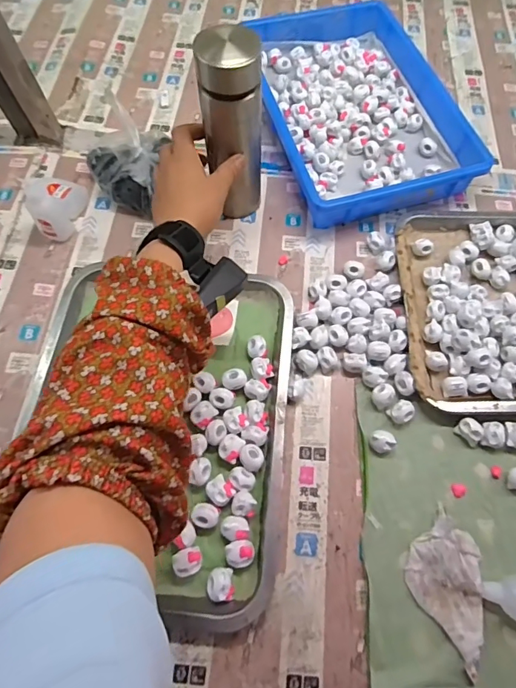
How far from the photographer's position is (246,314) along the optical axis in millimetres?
535

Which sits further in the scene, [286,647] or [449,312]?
[449,312]

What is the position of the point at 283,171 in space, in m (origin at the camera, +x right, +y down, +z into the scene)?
(0.036, -0.239, 0.616)

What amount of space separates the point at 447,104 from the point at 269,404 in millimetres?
480

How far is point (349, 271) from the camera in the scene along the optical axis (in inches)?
21.28

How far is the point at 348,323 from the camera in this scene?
51.6 centimetres

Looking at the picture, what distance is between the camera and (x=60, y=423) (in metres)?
0.28

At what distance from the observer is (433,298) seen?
1.718 ft

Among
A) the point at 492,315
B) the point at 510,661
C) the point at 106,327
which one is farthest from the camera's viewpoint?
the point at 492,315

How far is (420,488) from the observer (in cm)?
45.6

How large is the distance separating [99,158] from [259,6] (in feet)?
1.45

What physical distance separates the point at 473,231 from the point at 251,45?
338 mm

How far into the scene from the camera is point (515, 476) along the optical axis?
17.48 inches

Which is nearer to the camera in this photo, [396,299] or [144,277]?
[144,277]

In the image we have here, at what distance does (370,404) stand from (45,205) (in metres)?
0.44

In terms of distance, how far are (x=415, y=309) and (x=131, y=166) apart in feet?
1.24

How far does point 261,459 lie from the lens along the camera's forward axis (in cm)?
44.9

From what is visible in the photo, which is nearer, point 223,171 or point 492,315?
point 223,171

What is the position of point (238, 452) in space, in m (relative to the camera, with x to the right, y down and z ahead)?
(-0.018, 0.106, 0.457)

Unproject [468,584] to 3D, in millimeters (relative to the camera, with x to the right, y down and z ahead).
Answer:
(190, 216, 415)

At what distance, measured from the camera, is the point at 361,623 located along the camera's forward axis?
414 mm

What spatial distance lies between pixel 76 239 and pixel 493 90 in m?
0.65

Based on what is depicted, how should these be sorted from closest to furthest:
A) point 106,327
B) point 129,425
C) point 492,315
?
1. point 129,425
2. point 106,327
3. point 492,315
